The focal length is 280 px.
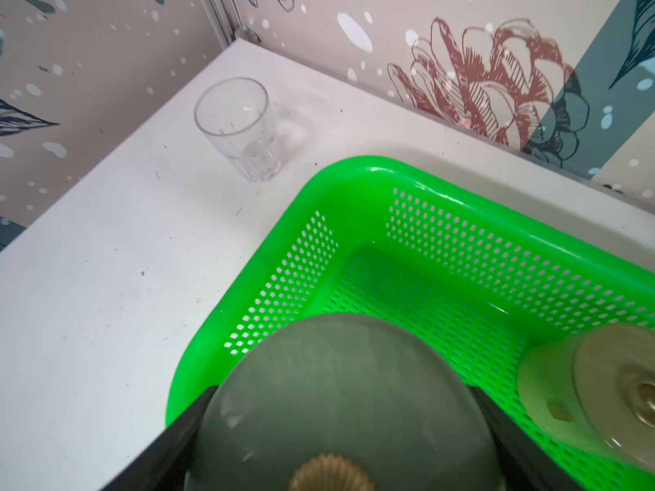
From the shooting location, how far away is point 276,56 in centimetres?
47.2

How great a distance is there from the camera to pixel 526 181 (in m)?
0.328

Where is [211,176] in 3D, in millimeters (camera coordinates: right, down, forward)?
(-159, -89, 389)

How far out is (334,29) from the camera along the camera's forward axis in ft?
1.364

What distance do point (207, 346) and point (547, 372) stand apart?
0.832 feet

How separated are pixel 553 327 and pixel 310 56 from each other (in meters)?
0.498

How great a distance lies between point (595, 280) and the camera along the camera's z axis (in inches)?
7.65

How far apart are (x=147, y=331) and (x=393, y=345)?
1.089ft

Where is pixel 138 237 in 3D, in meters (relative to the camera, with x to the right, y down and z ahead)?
(-0.240, -0.009, 0.365)

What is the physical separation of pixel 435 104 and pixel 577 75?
158 mm

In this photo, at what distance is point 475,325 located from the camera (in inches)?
10.68

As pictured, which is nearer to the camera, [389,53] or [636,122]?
[636,122]

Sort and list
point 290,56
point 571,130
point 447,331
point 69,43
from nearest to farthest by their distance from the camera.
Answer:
point 447,331 → point 571,130 → point 69,43 → point 290,56

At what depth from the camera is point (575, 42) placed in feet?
0.859

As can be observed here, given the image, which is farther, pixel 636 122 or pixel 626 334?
pixel 636 122

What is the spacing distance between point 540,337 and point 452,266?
10.3cm

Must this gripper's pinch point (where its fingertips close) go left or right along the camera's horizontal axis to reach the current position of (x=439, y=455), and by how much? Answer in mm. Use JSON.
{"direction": "right", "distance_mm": 19}

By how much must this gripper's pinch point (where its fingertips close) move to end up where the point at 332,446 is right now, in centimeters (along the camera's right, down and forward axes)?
(-0.4, -0.8, -3.4)

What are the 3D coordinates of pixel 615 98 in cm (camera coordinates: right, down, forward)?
(30.1, -14.3, 27.2)

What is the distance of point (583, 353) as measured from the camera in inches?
6.83

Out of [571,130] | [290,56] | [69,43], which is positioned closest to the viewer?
[571,130]

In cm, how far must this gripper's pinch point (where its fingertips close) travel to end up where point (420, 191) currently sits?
18.4

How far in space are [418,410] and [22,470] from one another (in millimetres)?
412

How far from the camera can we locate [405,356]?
2.75 inches

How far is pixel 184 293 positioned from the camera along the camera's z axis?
0.327 meters

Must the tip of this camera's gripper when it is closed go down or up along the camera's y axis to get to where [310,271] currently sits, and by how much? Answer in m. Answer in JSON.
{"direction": "up", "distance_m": 0.027}

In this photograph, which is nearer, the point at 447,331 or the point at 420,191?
the point at 420,191
